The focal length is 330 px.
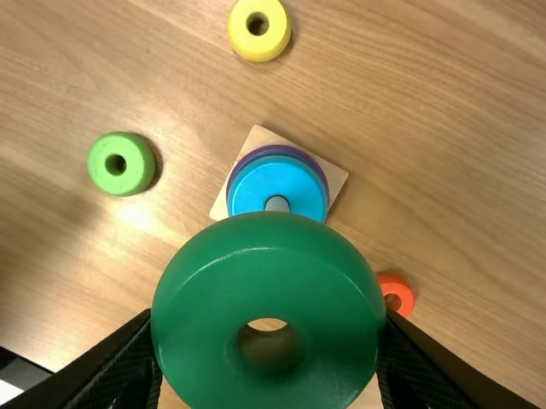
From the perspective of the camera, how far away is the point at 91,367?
6.2 centimetres

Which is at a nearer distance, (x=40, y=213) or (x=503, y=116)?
(x=503, y=116)

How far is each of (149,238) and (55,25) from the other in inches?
7.56

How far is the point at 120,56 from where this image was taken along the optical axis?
27.0cm

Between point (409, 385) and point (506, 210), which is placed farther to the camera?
point (506, 210)

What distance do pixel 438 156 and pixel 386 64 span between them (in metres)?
0.087

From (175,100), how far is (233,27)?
75mm

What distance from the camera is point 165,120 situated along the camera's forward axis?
0.278m

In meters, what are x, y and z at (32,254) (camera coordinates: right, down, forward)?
(-0.217, 0.045, 0.303)

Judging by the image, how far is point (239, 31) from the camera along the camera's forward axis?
0.802 feet

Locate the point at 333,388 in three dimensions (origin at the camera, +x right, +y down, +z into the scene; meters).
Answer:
(0.016, 0.045, 0.080)

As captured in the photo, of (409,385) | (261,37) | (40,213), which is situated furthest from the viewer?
(40,213)

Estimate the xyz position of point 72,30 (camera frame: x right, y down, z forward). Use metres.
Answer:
(-0.159, -0.144, 0.268)

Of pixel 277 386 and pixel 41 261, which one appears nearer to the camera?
pixel 277 386

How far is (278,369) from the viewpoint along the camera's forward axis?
83 millimetres

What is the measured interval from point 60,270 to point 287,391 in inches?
11.81

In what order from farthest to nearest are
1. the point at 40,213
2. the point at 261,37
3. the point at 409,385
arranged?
the point at 40,213 > the point at 261,37 > the point at 409,385

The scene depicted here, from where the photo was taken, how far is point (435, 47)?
0.259 meters

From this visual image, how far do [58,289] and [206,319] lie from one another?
30.2 centimetres

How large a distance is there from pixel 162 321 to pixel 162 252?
23.4cm

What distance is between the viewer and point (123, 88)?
274mm

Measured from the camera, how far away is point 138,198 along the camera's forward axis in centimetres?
29.0

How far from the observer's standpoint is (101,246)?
299 mm
